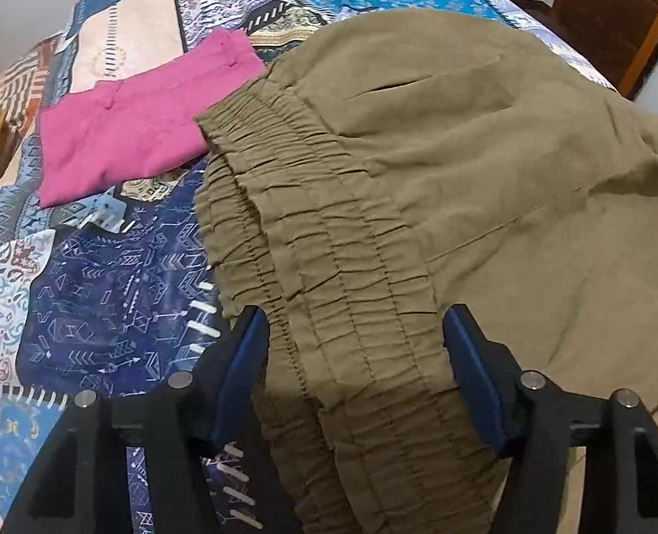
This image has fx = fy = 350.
<question>As seen in the photo, which lies farther from the camera: the surface at (608, 155) or the surface at (288, 371)? Answer in a sentence.</question>
<answer>Given the surface at (608, 155) and the surface at (288, 371), the farther one from the lens is the surface at (608, 155).</answer>
<question>Estimate the distance that separates the surface at (608, 155) and the surface at (291, 355). Answer in a sentence.</question>
<answer>Taking depth into account, the surface at (608, 155) and the surface at (291, 355) are 0.191 meters apart.</answer>
<question>Give the depth of the surface at (174, 438) relative to the camera. Answer in a sentence.</question>
<answer>From where the picture was taken, the surface at (174, 438) is about 0.060 meters away.</answer>
<question>Give the 3D distance separating the surface at (584, 90) and the surface at (496, 321). Answer in a sentence.</question>
<answer>From the surface at (584, 90) to the surface at (496, 321) it is 0.199 meters.</answer>
<question>Between the surface at (174, 438) and the surface at (533, 239), how far is it? Answer in a sentence.</question>
<answer>From the surface at (533, 239) to the surface at (174, 438) it is 0.136 meters.</answer>
<question>i need the depth for the surface at (584, 90)
Answer in a sentence.</question>
<answer>From the lens, the surface at (584, 90) is about 0.171 meters away.</answer>
<question>Determine whether the surface at (291, 355) is positioned at a distance of less than 0.08 meters from the camera. Yes or no?</question>
<answer>no</answer>
